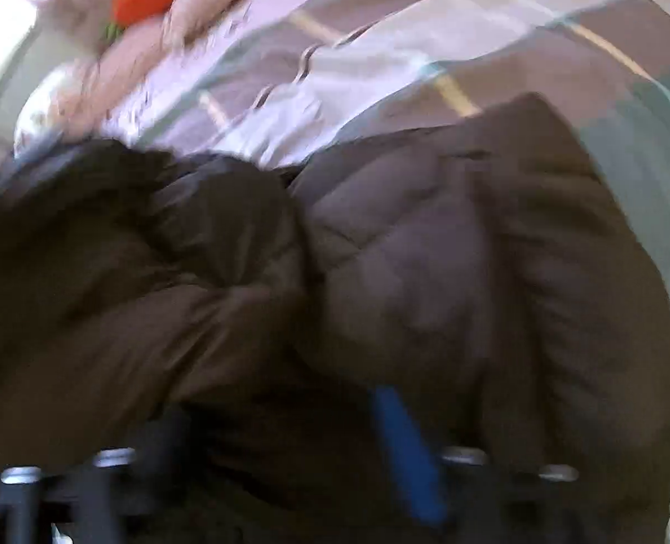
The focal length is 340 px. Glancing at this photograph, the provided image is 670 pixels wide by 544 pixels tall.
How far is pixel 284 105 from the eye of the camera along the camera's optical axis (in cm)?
35.3

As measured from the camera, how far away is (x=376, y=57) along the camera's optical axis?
12.37 inches

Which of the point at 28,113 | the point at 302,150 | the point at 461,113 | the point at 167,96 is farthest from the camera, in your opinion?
the point at 28,113

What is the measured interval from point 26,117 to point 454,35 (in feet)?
3.842

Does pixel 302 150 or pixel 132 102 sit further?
pixel 132 102

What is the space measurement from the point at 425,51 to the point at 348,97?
0.100 meters

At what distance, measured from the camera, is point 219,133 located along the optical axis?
0.397 metres

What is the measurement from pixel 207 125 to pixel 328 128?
0.216 metres

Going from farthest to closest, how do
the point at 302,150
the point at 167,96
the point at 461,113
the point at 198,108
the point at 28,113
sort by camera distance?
the point at 28,113 → the point at 167,96 → the point at 198,108 → the point at 302,150 → the point at 461,113

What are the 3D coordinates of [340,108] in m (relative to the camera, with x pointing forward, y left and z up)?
(0.307, -0.009, 0.160)

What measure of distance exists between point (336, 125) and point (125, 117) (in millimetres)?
636

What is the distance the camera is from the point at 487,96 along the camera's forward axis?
0.242 metres

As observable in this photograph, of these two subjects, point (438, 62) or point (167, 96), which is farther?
point (167, 96)

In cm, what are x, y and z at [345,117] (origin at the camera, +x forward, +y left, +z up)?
(29.7, -1.3, 14.4)

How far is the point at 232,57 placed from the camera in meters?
0.466

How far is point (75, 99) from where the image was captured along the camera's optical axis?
2.244ft

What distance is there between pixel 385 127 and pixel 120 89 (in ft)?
2.823

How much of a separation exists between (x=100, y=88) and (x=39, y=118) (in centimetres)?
22.9

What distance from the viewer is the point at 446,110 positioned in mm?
252

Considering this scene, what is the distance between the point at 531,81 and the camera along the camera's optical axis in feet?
0.751

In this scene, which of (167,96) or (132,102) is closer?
(167,96)

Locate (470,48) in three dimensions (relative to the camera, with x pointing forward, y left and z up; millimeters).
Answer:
(268, -141, 224)

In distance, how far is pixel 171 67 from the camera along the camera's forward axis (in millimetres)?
617
